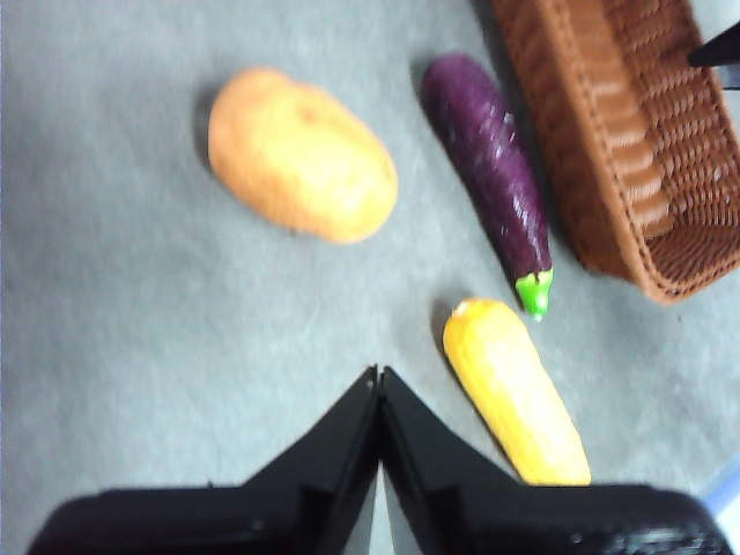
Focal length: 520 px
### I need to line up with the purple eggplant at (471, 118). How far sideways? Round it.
2 inches to the right, roughly.

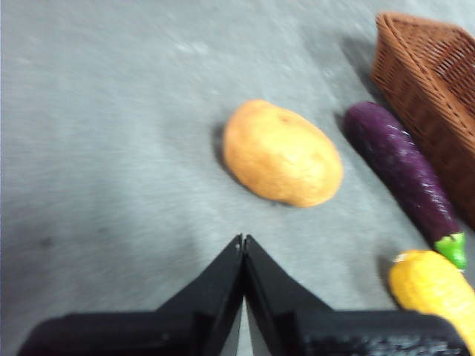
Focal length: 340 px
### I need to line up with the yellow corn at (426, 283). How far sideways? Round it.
5 inches to the right, roughly.

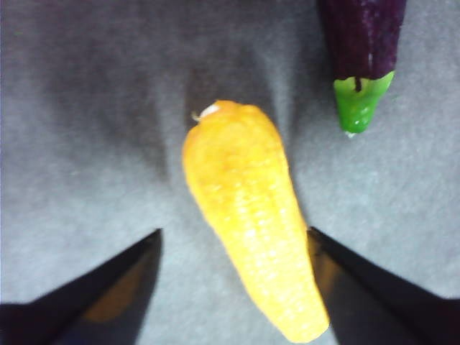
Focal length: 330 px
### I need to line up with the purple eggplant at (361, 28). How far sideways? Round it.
2 inches to the right, roughly.

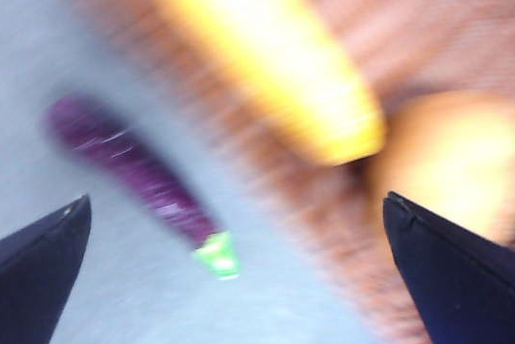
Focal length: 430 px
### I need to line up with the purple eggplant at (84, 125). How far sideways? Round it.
4 inches to the left, roughly.

